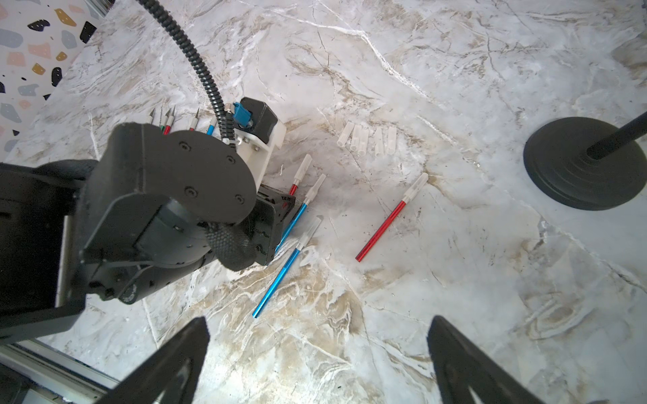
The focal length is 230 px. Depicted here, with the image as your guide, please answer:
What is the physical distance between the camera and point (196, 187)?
11.4 cm

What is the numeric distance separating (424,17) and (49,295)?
563 mm

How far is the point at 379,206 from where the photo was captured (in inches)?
12.10

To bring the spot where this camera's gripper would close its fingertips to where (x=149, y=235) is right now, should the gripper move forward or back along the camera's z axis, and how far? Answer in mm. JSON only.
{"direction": "forward", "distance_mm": 22}

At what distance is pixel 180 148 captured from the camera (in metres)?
0.118

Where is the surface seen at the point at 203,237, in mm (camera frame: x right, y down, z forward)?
(-62, 18, 121)

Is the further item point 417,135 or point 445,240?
point 417,135

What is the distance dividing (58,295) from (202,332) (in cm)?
8.9

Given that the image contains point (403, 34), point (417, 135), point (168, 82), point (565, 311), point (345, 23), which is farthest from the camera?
point (168, 82)

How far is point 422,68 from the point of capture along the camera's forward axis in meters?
0.372

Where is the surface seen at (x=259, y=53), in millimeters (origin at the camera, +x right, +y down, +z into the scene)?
(-118, -273, 451)

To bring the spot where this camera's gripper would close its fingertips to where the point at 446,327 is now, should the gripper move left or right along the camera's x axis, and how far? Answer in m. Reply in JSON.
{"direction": "right", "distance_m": 0.047}

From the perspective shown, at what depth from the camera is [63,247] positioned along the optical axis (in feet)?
0.411

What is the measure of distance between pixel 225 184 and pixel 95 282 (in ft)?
0.301

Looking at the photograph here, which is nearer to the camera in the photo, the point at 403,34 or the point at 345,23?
the point at 403,34

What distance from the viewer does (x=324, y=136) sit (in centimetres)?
36.0

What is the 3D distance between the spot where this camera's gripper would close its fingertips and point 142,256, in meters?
0.107

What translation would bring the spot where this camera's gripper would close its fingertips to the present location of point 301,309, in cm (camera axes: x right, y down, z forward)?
(-2.2, 7.6, 18.6)

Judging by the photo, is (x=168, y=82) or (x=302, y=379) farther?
(x=168, y=82)

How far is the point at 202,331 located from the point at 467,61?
0.468m

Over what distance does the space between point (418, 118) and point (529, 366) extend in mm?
302

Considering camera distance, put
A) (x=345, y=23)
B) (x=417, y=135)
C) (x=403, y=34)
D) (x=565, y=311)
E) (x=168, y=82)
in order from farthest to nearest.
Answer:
(x=168, y=82) > (x=345, y=23) > (x=403, y=34) > (x=417, y=135) > (x=565, y=311)

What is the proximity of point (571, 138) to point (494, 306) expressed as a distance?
8.62 inches

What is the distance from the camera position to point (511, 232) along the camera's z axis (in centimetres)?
27.1

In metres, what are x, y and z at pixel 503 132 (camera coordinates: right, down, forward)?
(0.255, -0.088, 0.312)

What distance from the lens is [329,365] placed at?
0.257m

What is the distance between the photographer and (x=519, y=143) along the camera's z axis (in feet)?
0.996
